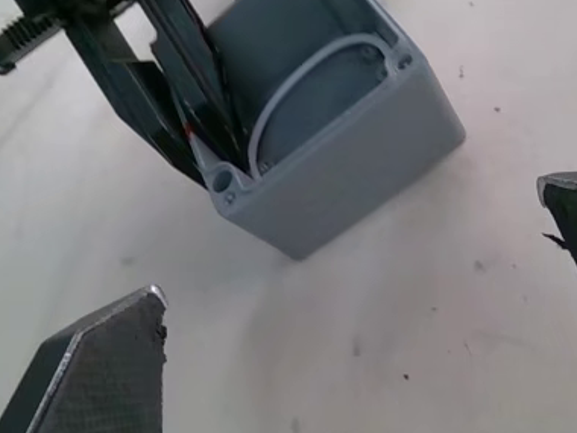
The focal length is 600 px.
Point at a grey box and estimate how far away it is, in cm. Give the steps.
Position in the image: (349, 114)
Endpoints: (209, 187), (400, 29)
Apparent size = √((400 - 209)² + (187 - 29)²) = 248 px
Physical size ≈ 7.1 cm
Depth = focal length · physical size / apparent size = 600 · 7.1 / 248 = 17.2 cm
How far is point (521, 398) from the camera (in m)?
0.148
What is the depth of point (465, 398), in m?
0.151
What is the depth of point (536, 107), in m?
0.189
